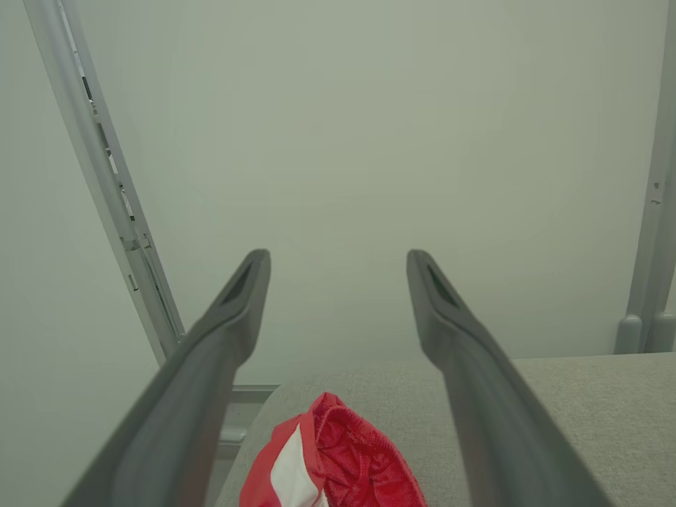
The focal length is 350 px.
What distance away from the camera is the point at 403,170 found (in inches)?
24.63

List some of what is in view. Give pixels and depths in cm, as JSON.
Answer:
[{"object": "pale wall", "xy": [330, 141], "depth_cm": 62.2}]

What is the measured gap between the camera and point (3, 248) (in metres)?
0.517

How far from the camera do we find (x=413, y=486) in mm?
266

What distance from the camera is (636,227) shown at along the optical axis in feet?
1.986

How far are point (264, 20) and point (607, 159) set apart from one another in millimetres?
621

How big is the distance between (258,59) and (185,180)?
0.912 ft

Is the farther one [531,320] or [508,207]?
[531,320]

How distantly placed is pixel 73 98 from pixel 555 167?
0.818m

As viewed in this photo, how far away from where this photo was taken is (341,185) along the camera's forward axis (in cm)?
65.0

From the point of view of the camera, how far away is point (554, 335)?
2.299 feet

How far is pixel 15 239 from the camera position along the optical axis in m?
0.516

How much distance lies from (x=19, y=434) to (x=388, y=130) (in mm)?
873

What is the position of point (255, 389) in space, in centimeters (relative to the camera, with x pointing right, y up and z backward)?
(-20.5, -33.7, -85.1)

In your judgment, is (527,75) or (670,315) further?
(670,315)

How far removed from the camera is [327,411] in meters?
0.310

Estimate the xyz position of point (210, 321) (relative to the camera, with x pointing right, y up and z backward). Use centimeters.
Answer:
(-2.9, -1.6, -7.9)
